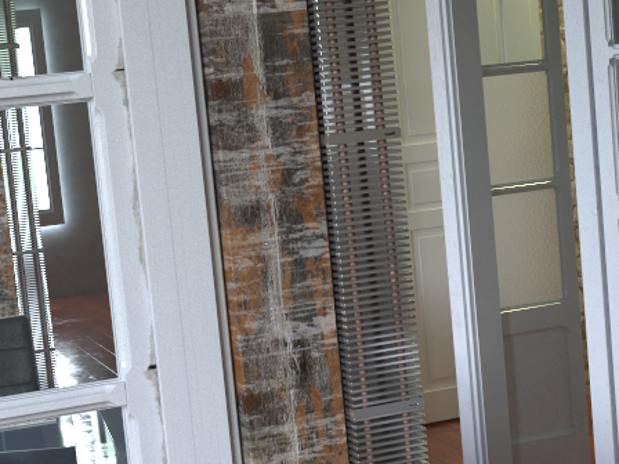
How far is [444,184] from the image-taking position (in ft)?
14.5

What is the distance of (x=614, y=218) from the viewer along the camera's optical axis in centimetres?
357

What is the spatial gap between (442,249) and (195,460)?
4.11m

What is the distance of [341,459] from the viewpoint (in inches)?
71.0

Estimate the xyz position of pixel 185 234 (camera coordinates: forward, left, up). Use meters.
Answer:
(1.70, 0.17, 0.00)

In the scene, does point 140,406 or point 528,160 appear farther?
point 528,160

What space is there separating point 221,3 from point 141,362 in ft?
1.68

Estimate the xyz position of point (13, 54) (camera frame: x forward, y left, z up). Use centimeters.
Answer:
(162, 40, 24)

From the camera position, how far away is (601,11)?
3.50 meters

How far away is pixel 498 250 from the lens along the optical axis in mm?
4543

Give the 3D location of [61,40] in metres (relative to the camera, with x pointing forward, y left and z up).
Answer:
(1.65, 0.34, 0.26)

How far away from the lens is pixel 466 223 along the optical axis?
4368 mm

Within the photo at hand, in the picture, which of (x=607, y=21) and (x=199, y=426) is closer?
(x=199, y=426)

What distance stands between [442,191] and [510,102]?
0.42 meters

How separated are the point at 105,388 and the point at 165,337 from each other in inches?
4.3

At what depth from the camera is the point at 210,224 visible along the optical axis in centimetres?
173

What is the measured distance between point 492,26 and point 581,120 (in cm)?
95

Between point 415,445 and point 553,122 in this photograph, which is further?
point 553,122

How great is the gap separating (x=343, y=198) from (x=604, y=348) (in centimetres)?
210

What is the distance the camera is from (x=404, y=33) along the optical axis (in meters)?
5.62

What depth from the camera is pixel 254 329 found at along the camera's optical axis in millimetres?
1740

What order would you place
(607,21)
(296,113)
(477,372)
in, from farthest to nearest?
(477,372)
(607,21)
(296,113)

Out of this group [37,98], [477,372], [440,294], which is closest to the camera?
[37,98]
